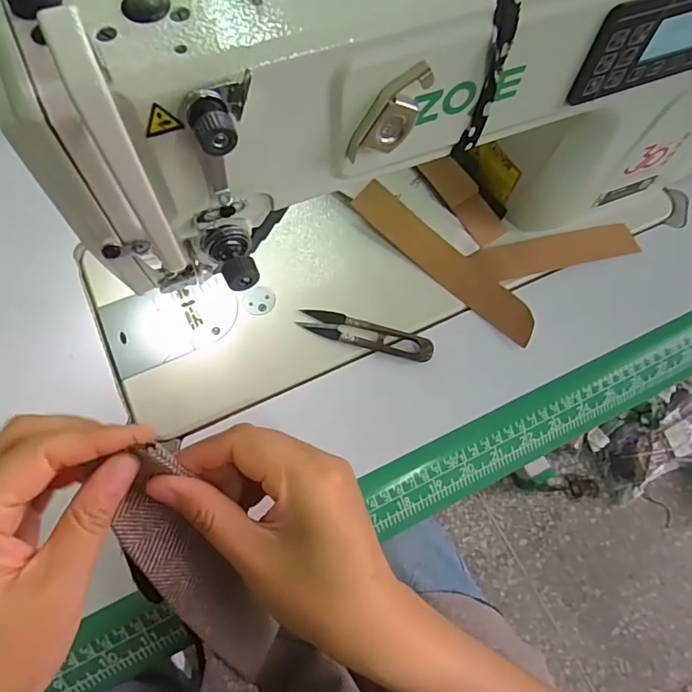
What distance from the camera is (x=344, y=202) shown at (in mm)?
417

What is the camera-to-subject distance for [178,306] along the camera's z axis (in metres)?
0.387

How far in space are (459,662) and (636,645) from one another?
95.6cm

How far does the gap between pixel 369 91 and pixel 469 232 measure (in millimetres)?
216

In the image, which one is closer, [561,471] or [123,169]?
[123,169]

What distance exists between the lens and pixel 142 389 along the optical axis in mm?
363

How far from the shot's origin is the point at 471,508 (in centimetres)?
106.0

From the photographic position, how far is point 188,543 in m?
0.248

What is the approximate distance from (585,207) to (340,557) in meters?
0.338

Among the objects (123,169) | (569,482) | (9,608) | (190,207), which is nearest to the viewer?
(123,169)

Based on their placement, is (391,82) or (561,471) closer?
(391,82)

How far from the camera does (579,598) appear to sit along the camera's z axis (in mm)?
1003

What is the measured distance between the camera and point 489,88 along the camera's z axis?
0.805 feet

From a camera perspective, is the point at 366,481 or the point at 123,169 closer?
the point at 123,169

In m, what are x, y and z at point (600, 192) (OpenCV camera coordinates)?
(0.198, -0.119, 0.401)

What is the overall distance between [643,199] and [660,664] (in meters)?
0.954

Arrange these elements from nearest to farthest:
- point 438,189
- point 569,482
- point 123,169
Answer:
point 123,169 < point 438,189 < point 569,482

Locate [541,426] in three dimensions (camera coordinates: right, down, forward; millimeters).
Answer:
(142, 58, 374)

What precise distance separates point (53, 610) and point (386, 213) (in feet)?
1.094

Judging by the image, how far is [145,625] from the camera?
1.022ft

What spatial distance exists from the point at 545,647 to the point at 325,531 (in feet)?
3.204

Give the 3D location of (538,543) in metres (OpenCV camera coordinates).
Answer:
(0.388, 0.397, 1.039)

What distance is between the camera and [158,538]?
0.243 metres
